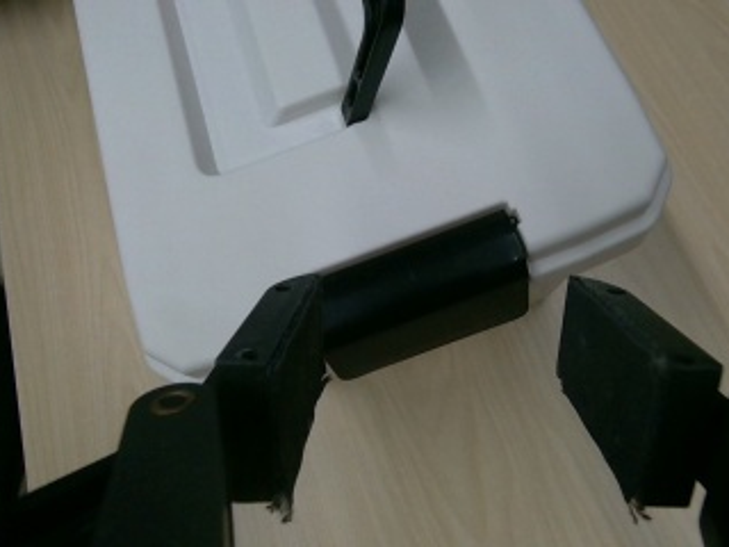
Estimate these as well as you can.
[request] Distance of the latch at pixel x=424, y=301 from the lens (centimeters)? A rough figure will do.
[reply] 14 centimeters
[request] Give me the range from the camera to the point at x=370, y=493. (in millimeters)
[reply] 269 millimeters
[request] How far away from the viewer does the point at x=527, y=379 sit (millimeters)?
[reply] 271 millimeters
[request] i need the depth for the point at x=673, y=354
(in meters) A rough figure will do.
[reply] 0.07 meters
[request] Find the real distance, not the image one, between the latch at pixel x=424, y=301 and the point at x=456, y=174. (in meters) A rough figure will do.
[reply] 0.04 meters
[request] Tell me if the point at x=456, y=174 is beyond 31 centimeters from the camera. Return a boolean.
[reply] False
